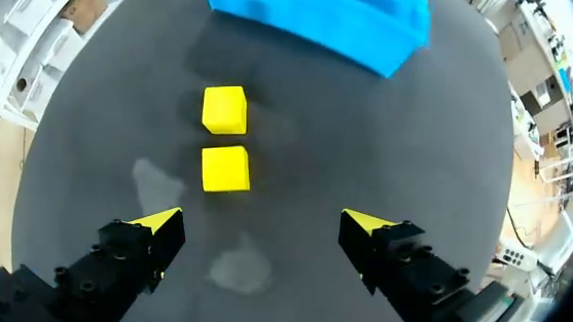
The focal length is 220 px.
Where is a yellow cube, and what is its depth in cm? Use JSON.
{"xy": [224, 164], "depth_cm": 14.9}
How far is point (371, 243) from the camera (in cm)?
7.4
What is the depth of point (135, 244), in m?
0.063
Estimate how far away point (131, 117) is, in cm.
19.5
